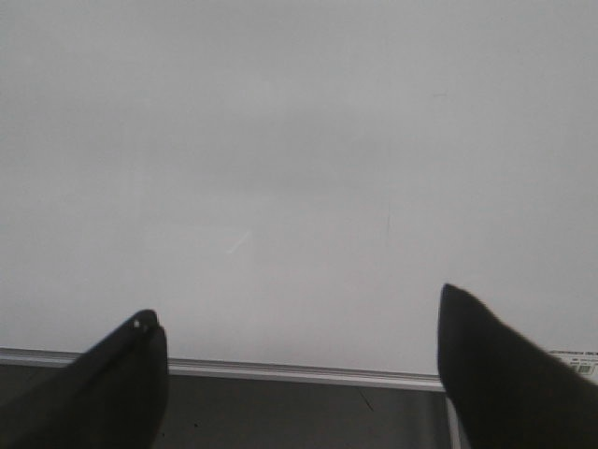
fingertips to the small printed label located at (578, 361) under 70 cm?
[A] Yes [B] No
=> [A] Yes
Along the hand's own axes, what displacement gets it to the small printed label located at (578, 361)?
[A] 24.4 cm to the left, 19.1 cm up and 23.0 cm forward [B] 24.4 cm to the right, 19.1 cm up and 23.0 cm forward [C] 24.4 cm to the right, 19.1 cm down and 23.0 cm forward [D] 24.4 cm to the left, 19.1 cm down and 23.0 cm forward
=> [C] 24.4 cm to the right, 19.1 cm down and 23.0 cm forward
